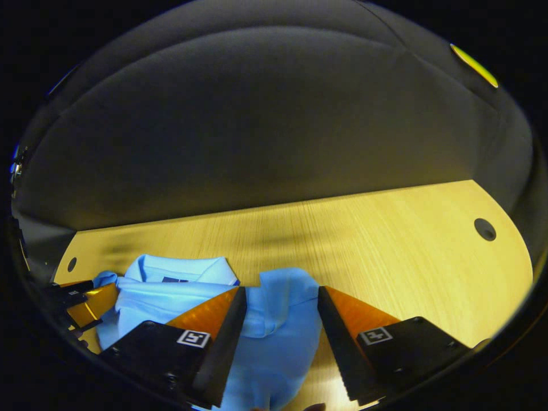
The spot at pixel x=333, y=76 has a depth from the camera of 11.5 cm.
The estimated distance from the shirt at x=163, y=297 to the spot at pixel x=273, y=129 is 23.9 cm.
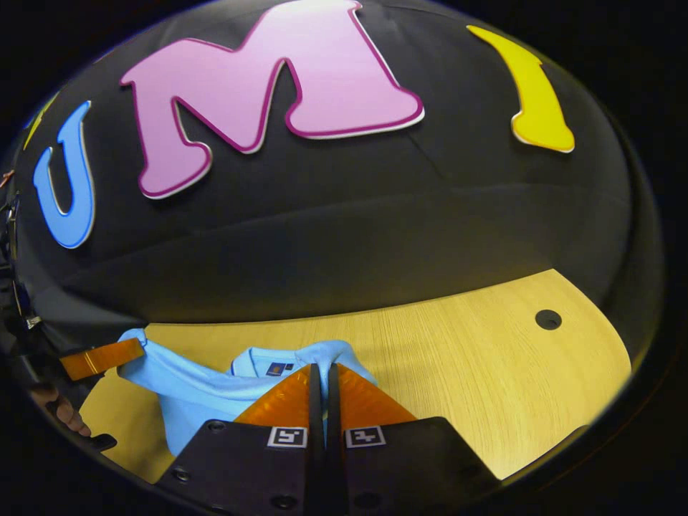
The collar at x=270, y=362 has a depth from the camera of 33.8 cm.
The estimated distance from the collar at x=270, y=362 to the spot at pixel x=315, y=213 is 28.6 cm.
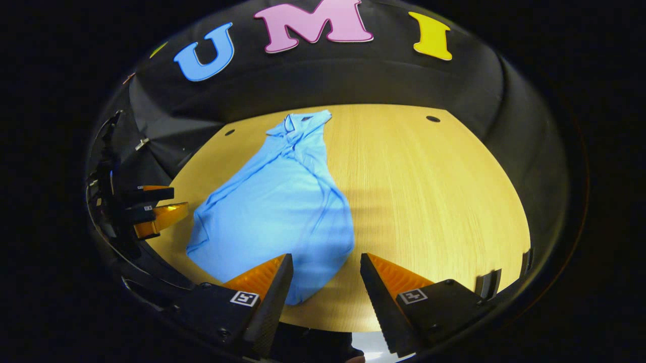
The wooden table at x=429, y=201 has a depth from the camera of 23.6 cm.
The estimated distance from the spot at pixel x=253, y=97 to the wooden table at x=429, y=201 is 74.6 cm.
